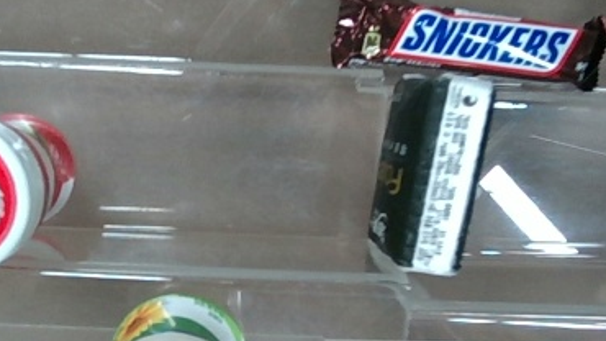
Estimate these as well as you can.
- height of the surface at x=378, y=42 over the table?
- about 43 mm
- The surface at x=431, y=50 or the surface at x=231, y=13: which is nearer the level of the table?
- the surface at x=231, y=13
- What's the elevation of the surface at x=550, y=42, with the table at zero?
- about 51 mm
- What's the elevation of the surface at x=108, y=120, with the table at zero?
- about 0 mm
